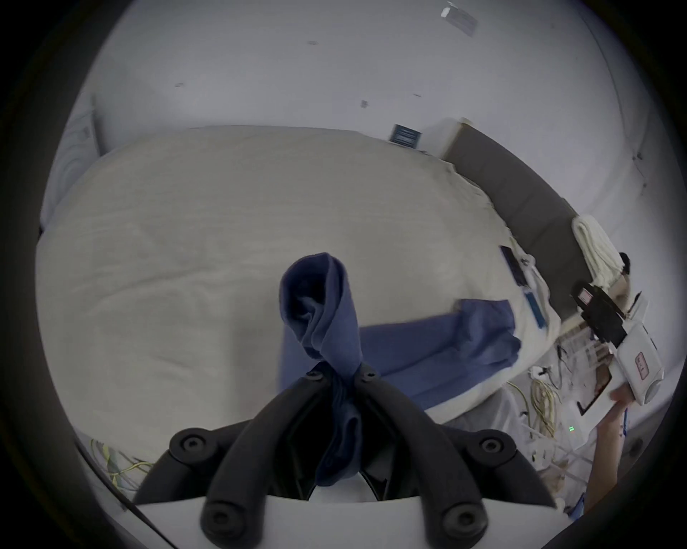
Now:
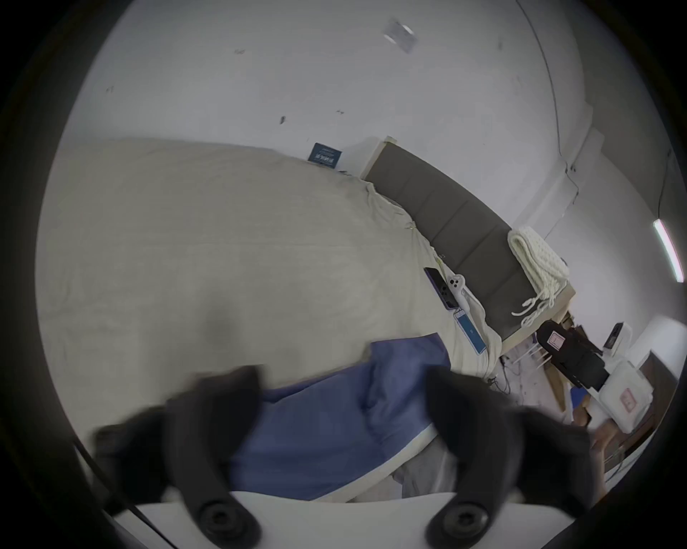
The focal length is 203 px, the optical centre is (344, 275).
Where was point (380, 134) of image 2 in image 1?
[455, 115]
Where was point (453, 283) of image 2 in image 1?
[523, 262]
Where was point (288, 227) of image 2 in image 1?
[390, 203]
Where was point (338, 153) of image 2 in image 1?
[418, 134]
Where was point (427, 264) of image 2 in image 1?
[502, 242]
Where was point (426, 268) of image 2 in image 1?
[501, 246]
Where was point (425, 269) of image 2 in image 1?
[500, 247]
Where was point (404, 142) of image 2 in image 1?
[478, 123]
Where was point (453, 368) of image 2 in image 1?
[517, 334]
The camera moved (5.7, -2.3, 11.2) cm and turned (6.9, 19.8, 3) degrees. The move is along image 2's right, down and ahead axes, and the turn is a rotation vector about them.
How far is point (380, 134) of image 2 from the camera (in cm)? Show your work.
In image 1: (455, 115)
Lens distortion: too large to triangulate
Depth by eye ≈ 103.5 cm
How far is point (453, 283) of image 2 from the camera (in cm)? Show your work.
In image 1: (523, 262)
Lens distortion: too large to triangulate
Depth by eye ≈ 62.8 cm
